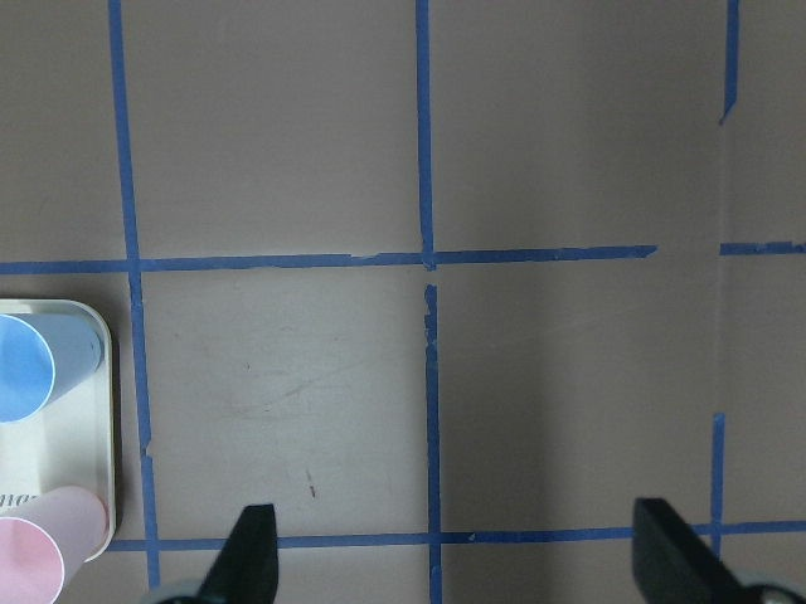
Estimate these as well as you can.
Q: How much left-right adjustment before the fingers are lined up with the cup at x=48, y=351? Reply in plain English.
A: 0.258 m left.
Q: How far ahead, along the approach direction, is the cup at x=48, y=351 from the gripper fingers? Reply in plain English.
A: 0.236 m from the fingertips.
